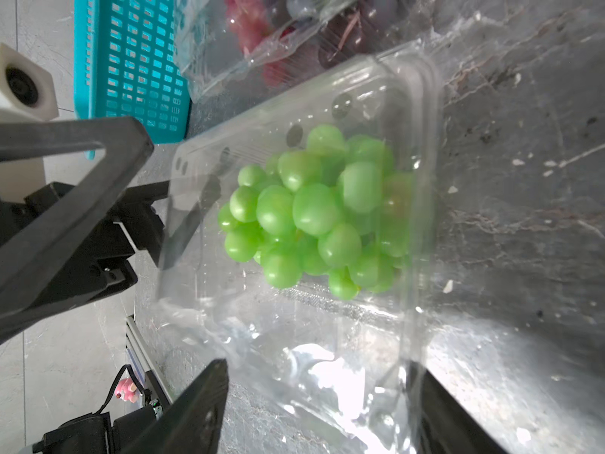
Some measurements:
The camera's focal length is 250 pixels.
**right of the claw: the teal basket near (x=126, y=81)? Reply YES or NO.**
NO

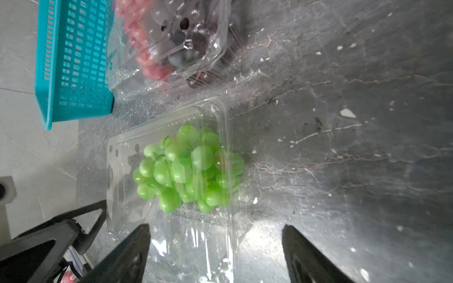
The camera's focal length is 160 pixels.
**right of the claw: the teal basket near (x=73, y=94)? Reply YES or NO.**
NO

